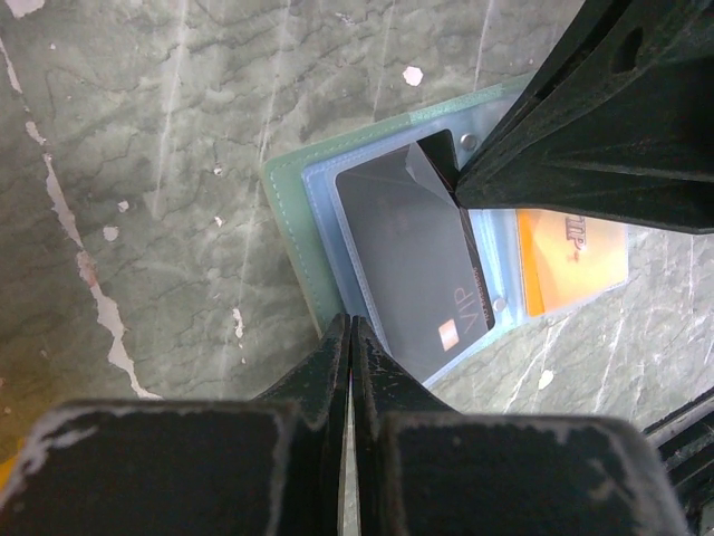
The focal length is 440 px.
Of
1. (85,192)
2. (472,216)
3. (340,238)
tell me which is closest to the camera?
(85,192)

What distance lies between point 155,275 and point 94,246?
1.9 cm

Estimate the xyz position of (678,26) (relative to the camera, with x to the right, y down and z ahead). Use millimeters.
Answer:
(59, -45, 79)

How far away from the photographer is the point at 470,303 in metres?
0.177

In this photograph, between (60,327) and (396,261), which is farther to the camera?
(396,261)

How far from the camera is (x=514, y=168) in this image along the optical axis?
0.137 metres

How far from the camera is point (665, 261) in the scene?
240 millimetres

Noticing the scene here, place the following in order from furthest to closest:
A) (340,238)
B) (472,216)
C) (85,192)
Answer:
(472,216) → (340,238) → (85,192)

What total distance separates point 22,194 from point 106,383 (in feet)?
0.196

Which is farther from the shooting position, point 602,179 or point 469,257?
point 469,257

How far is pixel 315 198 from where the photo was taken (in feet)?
0.462

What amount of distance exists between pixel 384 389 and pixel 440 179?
9.4cm

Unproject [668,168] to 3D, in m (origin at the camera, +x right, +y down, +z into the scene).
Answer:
(0.082, -0.027, 0.113)

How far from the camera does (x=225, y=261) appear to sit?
14.2 centimetres

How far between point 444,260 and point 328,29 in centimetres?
8.9

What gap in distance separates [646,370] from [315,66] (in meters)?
0.252

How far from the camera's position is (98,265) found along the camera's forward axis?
0.416 feet

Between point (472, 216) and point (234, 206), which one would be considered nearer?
point (234, 206)

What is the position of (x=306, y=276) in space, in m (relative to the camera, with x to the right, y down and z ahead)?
(-0.017, 0.002, 0.151)

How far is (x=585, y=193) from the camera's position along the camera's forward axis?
141mm

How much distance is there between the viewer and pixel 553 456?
0.114 feet

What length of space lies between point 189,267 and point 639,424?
0.918 feet

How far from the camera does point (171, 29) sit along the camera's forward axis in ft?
0.397
